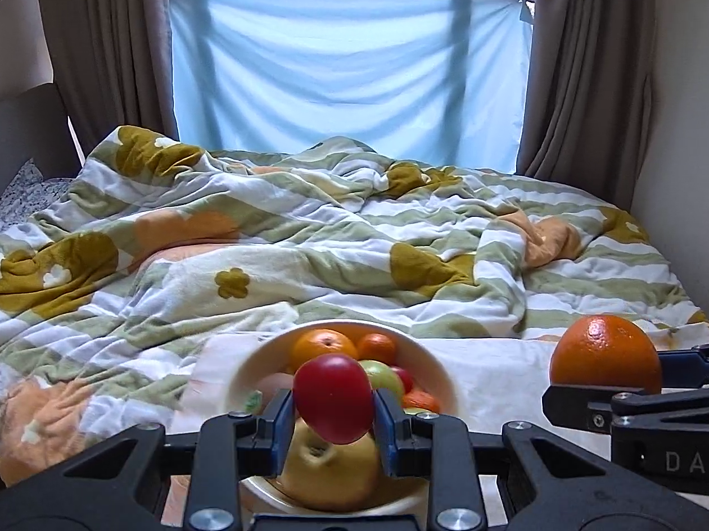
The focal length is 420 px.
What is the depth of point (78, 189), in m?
0.885
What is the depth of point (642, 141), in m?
1.046
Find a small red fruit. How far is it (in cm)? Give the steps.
Pixel: (333, 389)
Edges: (325, 354), (342, 444)
Span in pixels = √((342 − 325)² + (444 − 354)²) = 92 px
True span ≈ 3.3 cm
Distance = focal length × true span / span in pixels = 420 × 3.3 / 92 = 15.1 cm
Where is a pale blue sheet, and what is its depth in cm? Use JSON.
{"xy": [420, 77], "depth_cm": 128.4}
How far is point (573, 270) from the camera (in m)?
0.836
